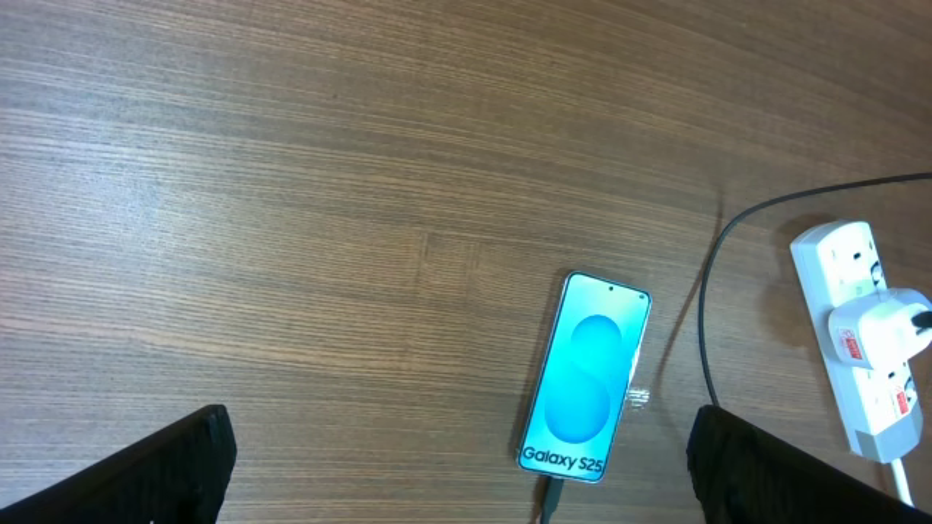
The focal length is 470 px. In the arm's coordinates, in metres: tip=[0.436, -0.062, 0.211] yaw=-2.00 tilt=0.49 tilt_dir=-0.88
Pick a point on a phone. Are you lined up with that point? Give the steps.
Phone: pixel (597, 334)
Going straight down, the gripper lands at: (387, 307)
Gap right in the picture ≈ 0.150 m
Gap up in the picture ≈ -0.019 m
Picture right, in the arm's axes = (cos(yaw), sin(yaw)) = (cos(-2.00), sin(-2.00)) = (-0.416, -0.909)
Picture up, in the arm's axes = (-sin(yaw), cos(yaw)) = (0.909, -0.416)
Move = gap right * picture right + gap up * picture up = 0.150 * (-0.416, -0.909) + (-0.019) * (0.909, -0.416) = (-0.080, -0.128) m
New position = tip + move = (0.436, -0.062) + (-0.080, -0.128) = (0.356, -0.190) m
Distance to move = sqrt((-0.080)^2 + (-0.128)^2) = 0.151 m
Lined up (within 0.02 m)? 0.151 >= 0.02, so no
